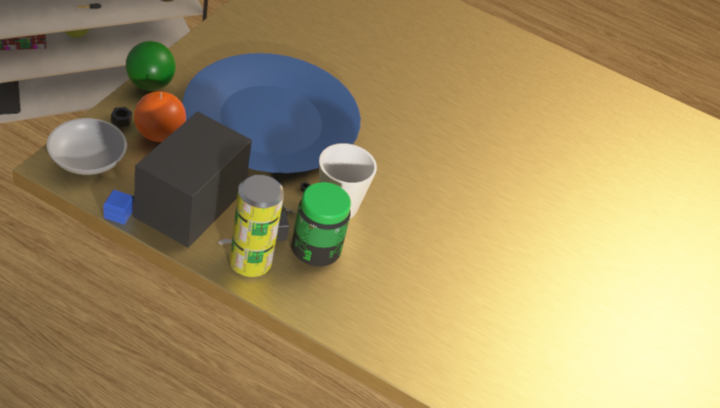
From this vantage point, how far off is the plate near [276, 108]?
1.46 m

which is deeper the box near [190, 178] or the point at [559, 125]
The point at [559, 125]

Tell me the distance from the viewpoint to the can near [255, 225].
1.17 m

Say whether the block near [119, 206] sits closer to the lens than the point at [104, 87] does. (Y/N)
Y

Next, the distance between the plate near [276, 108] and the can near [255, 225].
0.34 m

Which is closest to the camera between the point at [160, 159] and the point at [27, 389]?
The point at [160, 159]

